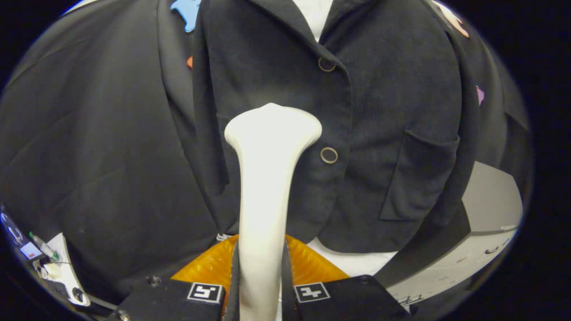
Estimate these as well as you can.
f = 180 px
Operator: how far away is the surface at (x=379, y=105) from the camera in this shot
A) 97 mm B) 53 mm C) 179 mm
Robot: C
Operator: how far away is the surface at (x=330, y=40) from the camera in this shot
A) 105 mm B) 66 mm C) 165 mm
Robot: C
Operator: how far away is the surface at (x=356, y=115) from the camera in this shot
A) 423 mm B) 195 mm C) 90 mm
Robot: B
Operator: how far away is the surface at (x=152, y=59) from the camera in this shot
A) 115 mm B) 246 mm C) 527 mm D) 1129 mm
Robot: C
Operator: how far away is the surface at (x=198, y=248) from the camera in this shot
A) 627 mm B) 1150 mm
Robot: B
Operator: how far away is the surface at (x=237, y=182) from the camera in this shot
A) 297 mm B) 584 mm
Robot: A
